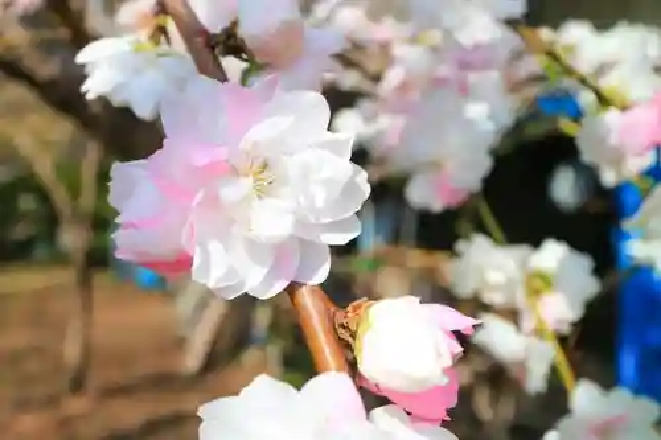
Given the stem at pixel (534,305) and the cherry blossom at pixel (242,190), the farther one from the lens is the stem.
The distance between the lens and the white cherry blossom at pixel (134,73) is 0.365 m.
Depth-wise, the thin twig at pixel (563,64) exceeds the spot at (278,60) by 0.113 m.
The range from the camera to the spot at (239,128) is 0.325 m.
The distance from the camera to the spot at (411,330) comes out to 0.301 m.
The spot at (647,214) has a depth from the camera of 0.441 m.
